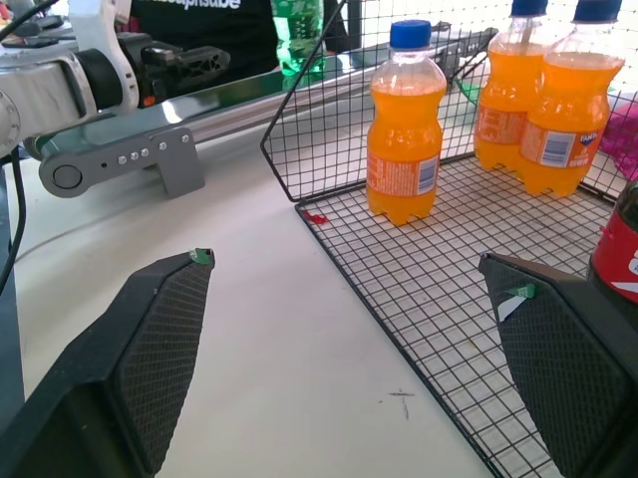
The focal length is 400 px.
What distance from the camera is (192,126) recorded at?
0.399 metres

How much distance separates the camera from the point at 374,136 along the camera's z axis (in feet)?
1.029

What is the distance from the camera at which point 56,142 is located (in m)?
0.361

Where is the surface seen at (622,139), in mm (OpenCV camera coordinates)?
(323, -103, 410)

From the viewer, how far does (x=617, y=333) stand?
0.202 ft

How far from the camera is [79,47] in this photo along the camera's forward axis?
34.0cm

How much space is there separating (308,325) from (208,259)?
182 millimetres

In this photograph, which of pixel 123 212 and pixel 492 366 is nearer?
pixel 492 366

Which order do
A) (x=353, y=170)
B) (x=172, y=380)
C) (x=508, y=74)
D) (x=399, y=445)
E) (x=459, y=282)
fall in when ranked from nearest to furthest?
1. (x=172, y=380)
2. (x=399, y=445)
3. (x=459, y=282)
4. (x=508, y=74)
5. (x=353, y=170)

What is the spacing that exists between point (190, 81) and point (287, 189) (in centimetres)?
14.5

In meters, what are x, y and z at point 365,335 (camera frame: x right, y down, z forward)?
(0.033, 0.064, 0.258)

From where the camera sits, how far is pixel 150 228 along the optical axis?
379mm

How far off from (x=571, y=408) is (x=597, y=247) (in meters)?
0.164

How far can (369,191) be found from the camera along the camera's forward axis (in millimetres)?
349

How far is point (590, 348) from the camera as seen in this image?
0.062m

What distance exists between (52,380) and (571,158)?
392 mm

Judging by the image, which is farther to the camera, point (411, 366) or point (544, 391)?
point (411, 366)
